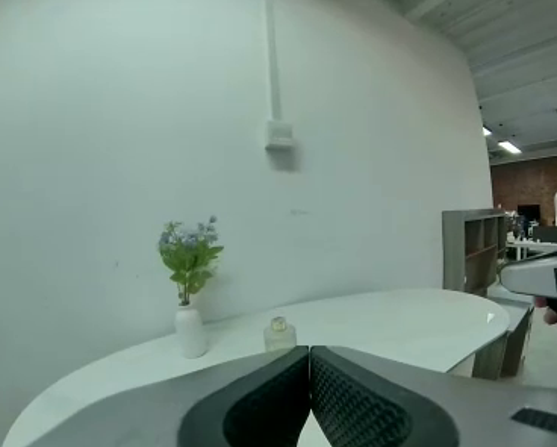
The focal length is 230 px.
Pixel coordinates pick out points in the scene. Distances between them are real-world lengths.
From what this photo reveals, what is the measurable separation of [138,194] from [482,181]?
2038 millimetres

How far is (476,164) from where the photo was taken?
1.280 meters

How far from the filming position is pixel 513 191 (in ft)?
10.153

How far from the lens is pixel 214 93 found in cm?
66.9

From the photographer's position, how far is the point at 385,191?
2.995 feet

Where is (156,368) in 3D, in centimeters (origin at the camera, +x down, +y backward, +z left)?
(30.8, -41.7, 27.0)

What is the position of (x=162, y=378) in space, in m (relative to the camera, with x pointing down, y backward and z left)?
(0.306, -0.385, 0.241)

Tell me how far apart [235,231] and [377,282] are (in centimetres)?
62.3

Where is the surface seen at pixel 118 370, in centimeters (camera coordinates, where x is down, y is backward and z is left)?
(31.8, -40.3, 36.3)

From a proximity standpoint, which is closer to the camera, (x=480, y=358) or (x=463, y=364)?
(x=463, y=364)

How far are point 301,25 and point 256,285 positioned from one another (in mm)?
1037

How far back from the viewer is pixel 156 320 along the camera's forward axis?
595mm

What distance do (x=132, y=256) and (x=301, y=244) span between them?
51.9 cm

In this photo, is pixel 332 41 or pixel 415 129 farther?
pixel 415 129

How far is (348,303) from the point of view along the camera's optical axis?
0.694 meters

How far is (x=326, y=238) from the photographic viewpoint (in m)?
0.801

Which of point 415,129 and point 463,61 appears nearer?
point 415,129

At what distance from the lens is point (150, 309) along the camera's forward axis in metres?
0.592

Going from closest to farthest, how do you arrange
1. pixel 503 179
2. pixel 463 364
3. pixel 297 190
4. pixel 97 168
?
pixel 463 364 < pixel 97 168 < pixel 297 190 < pixel 503 179

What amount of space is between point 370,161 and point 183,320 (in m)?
0.860

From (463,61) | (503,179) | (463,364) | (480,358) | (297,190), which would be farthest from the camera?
(503,179)

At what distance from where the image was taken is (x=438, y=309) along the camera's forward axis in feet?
1.745

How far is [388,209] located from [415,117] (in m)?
0.563
